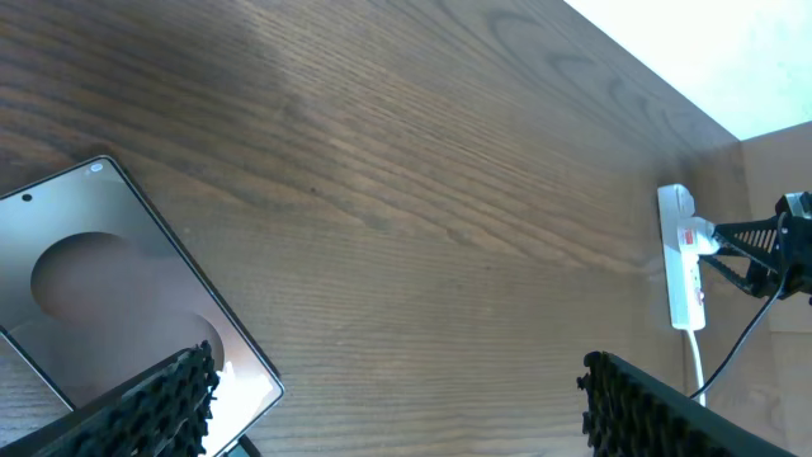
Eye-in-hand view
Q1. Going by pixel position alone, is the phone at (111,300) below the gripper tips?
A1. No.

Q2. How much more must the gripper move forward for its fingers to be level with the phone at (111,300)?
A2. Something like 9.2cm.

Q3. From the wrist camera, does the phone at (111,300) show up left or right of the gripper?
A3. The answer is left.

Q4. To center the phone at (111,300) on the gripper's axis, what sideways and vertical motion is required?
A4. It's 14.4cm left and 4.6cm down.

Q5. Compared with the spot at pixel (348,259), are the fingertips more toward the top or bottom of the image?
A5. The fingertips are closer to the bottom edge than the spot at pixel (348,259).

